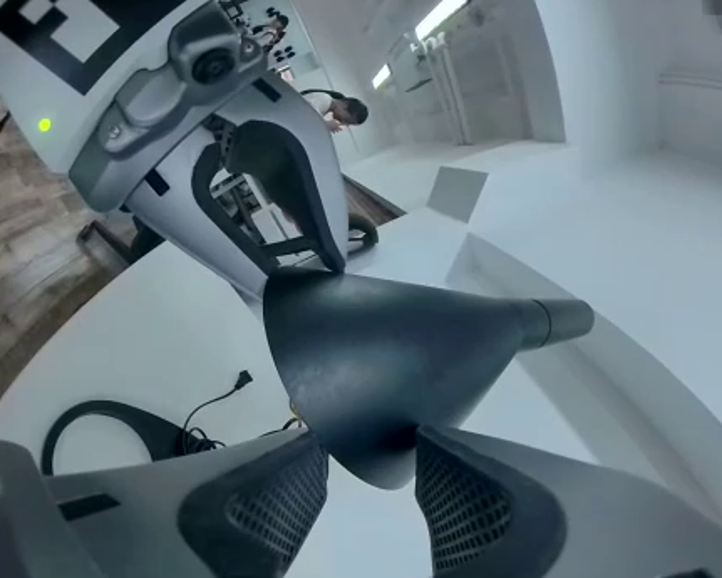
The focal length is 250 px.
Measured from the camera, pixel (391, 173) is 273.8 centimeters away.
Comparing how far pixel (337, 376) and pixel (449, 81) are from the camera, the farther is pixel (449, 81).
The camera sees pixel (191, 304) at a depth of 41.2 centimeters.
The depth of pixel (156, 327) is 31.4 centimeters.
